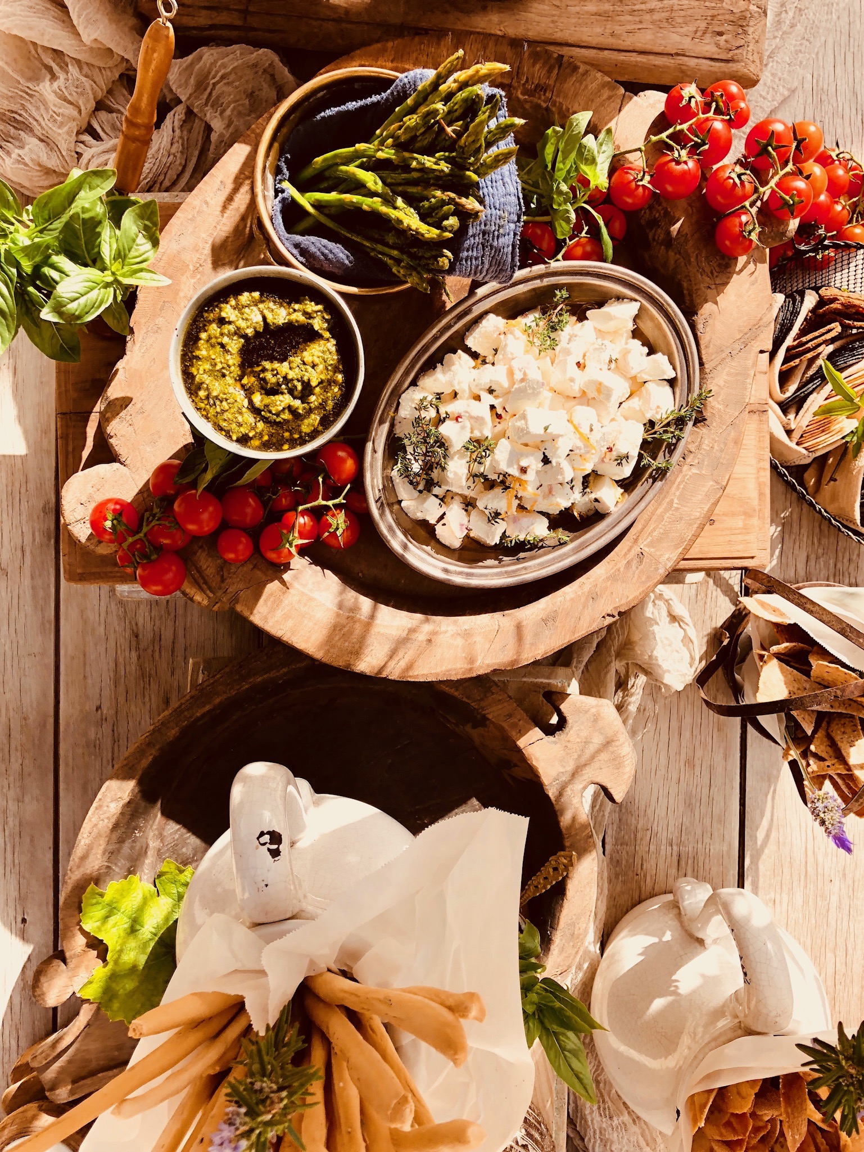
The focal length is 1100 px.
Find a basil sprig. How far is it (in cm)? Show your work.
Location: (554, 1017)
Edges: (520, 934), (589, 1102)
Apparent size = sqrt((589 - 520)^2 + (1102 - 934)^2) = 182 px
True size: about 11.1 cm
Distance = focal length * true size / apparent size = 1100 * 11.1 / 182 = 67.1 cm
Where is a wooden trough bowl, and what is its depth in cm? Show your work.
Location: (367, 576)
Edges: (97, 547), (759, 253)
Apparent size = sqrt((759 - 97)^2 + (547 - 253)^2) = 724 px
True size: about 45.0 cm
Distance = focal length * true size / apparent size = 1100 * 45.0 / 724 = 68.4 cm
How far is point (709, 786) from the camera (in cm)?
88.4
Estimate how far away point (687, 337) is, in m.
0.691
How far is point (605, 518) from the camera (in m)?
0.700
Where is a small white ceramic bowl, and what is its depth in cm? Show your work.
Location: (341, 337)
Edges: (171, 380), (357, 330)
Apparent size = sqrt((357 - 171)^2 + (380 - 330)^2) = 193 px
True size: about 10.9 cm
Distance = focal length * true size / apparent size = 1100 * 10.9 / 193 = 62.1 cm
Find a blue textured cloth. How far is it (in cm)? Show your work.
Location: (352, 262)
Edges: (280, 158), (518, 241)
Apparent size = sqrt((518 - 280)^2 + (241 - 158)^2) = 252 px
True size: about 14.6 cm
Distance = focal length * true size / apparent size = 1100 * 14.6 / 252 = 63.7 cm
